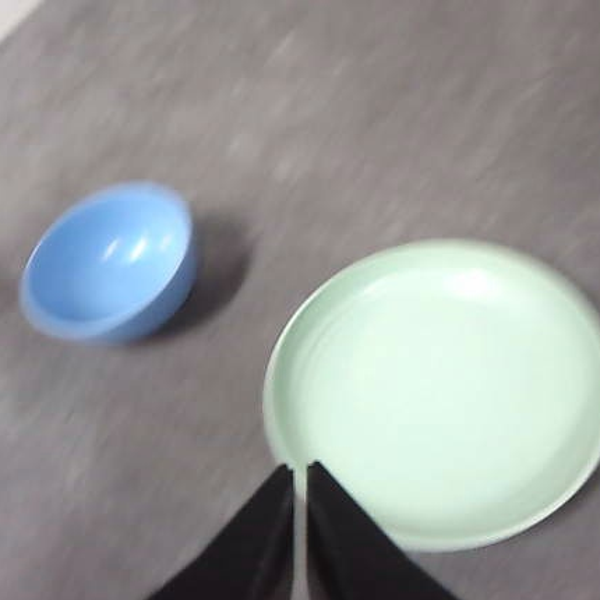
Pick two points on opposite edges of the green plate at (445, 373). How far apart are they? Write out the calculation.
Physical size ≈ 20.0 cm
Edges: (298, 312), (593, 469)
Size in the image = √((593 − 298)² + (469 − 312)²) = 334 px
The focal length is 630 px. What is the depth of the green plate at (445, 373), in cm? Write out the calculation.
Depth = focal length × physical size ÷ size in the image = 630 × 20.0 ÷ 334 = 37.7 cm
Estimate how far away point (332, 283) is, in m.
0.432
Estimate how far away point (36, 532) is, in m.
0.419
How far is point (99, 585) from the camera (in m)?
0.388
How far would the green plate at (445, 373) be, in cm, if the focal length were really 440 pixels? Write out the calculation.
Depth = focal length × physical size ÷ size in the image = 440 × 20.0 ÷ 334 = 26.3 cm
